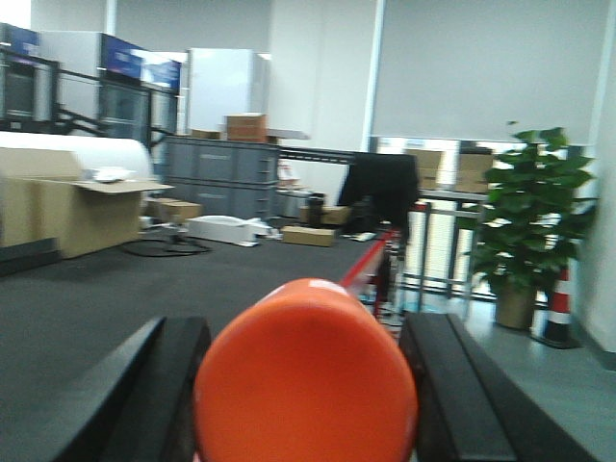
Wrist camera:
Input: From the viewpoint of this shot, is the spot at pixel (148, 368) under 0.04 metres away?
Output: No
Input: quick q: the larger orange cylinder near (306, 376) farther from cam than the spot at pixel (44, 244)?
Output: No
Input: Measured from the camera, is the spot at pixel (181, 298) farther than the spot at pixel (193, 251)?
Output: No
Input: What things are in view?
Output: There is a rounded orange object, dark gripper fingers, a dark surface, cardboard boxes, cables, a potted plant, a traffic cone and metal railings.
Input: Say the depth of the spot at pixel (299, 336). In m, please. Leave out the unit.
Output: 0.090
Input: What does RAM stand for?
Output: Random access memory
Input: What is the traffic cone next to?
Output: The traffic cone is next to a potted plant.
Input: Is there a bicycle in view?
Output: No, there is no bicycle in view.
